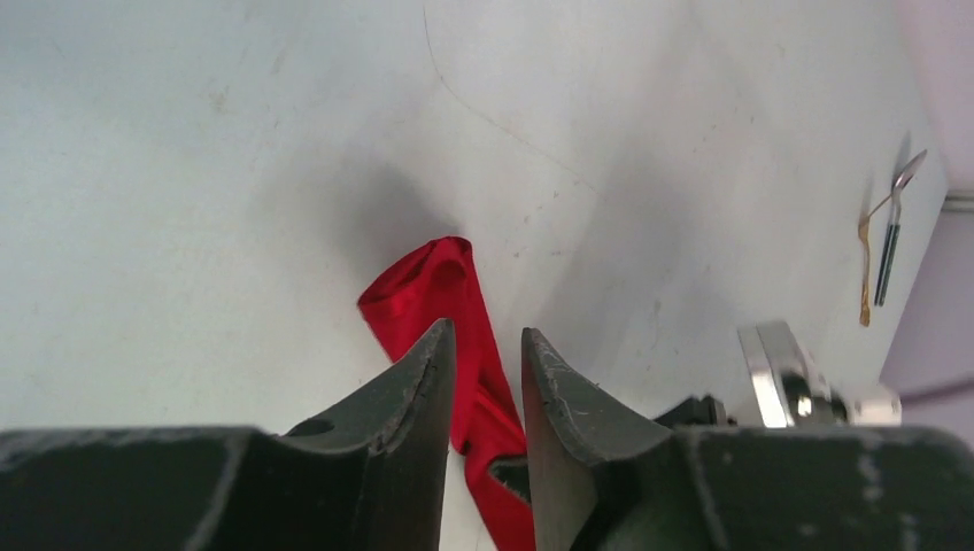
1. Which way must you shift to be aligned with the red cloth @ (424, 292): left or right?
left
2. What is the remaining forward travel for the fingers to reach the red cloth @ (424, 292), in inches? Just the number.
2.5
